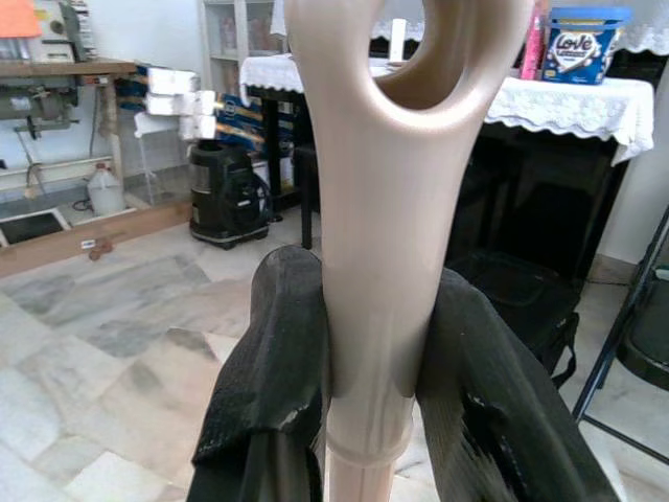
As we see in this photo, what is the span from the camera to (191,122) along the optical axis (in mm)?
1657

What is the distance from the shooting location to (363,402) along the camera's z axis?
8.4 cm

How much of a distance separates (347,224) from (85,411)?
3.773 ft

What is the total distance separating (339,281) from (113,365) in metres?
1.225

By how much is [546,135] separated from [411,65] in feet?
3.805

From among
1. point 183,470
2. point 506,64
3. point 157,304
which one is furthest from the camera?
point 157,304

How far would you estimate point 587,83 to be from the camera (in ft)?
3.427

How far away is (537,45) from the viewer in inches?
41.87

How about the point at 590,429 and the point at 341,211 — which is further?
the point at 590,429

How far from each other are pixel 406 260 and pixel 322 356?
2.1 cm

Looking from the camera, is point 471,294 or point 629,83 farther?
point 629,83

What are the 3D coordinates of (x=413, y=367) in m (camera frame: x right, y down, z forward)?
(0.015, 0.023, 0.082)

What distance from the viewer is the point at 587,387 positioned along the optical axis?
833 millimetres

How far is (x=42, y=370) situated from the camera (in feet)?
3.549

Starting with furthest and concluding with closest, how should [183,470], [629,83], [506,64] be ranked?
[629,83] > [183,470] > [506,64]

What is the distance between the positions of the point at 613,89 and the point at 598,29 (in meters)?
0.141

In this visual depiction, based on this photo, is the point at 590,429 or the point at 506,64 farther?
the point at 590,429

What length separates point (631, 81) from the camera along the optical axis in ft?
3.628

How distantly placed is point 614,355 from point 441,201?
94.3 centimetres

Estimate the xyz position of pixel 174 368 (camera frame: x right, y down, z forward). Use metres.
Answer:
(-0.429, 0.306, 1.104)

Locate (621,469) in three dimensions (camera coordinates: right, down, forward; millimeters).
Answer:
(604, 464, 902)

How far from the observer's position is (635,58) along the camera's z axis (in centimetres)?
112.2

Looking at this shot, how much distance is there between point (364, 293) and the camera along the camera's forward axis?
0.069m
